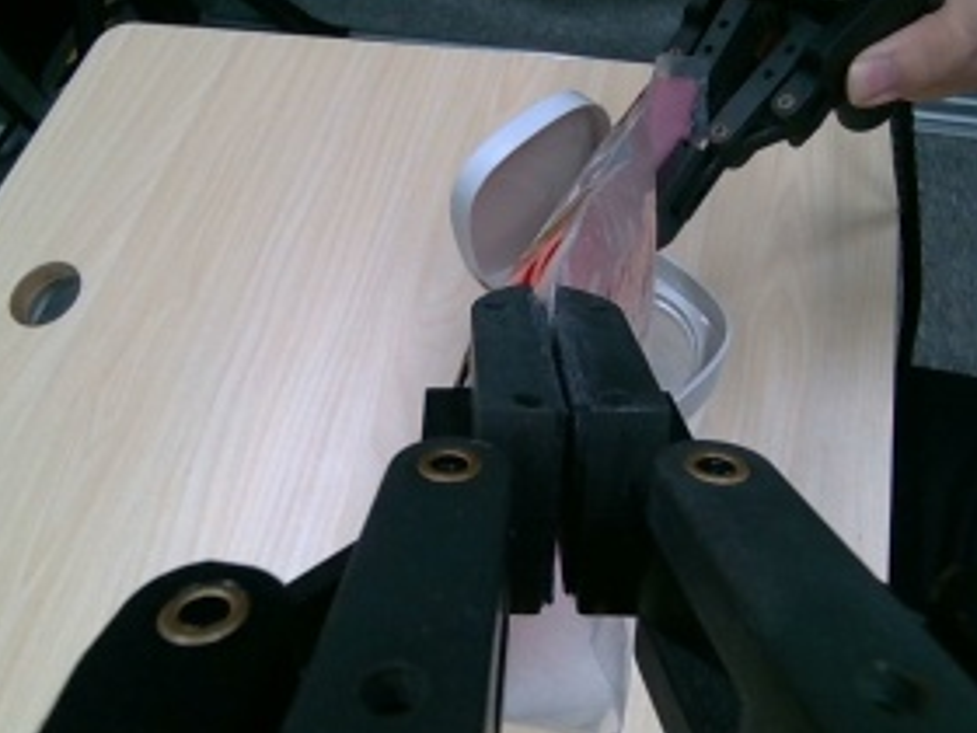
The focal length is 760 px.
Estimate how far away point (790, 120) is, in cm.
26.8
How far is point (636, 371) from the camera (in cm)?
9.0
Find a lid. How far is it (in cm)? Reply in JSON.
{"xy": [521, 169], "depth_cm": 28.6}
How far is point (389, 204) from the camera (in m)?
0.491
